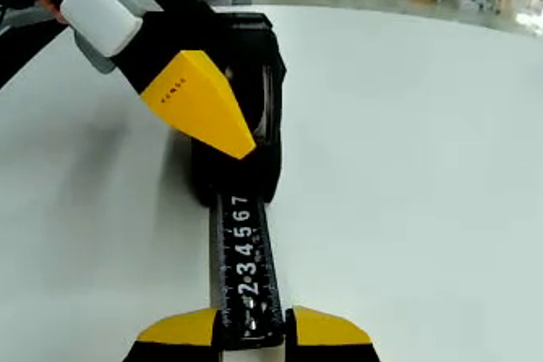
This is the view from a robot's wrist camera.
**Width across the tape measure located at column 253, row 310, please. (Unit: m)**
About 0.021 meters, judging by the image.

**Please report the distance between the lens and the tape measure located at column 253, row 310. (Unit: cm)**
Approximately 11.5 centimeters.

